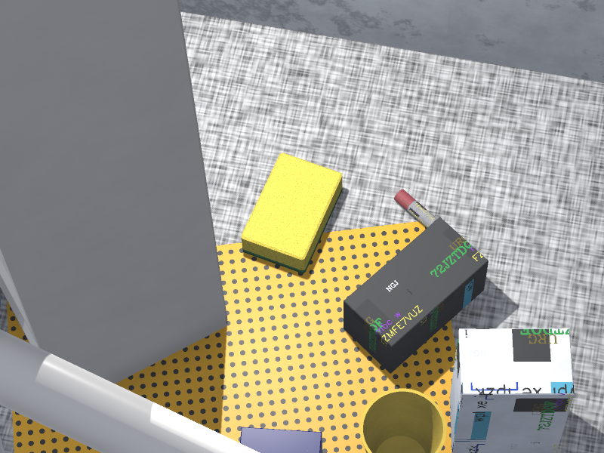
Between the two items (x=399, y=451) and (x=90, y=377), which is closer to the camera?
(x=90, y=377)

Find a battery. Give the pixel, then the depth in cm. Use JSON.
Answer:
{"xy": [414, 208], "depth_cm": 179.9}

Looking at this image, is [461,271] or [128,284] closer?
[128,284]

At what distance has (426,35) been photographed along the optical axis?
2015mm

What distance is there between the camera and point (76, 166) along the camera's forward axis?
53.75 inches

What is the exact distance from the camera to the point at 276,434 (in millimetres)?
1644

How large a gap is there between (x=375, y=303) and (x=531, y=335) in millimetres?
184

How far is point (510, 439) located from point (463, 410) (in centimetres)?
8.8

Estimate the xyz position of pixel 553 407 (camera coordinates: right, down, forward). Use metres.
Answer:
(0.223, 0.161, 1.570)

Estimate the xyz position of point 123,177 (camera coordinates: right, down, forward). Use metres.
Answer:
(-0.143, -0.039, 1.416)

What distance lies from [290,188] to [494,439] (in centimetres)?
33.8

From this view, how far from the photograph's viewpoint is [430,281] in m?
1.701

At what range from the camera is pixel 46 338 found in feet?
5.179

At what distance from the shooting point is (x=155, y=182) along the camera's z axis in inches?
57.07

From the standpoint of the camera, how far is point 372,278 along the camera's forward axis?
1.704 metres

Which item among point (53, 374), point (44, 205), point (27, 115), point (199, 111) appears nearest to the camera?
point (53, 374)

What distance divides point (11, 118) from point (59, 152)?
0.077 metres

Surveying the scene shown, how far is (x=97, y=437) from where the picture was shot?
1.140 metres
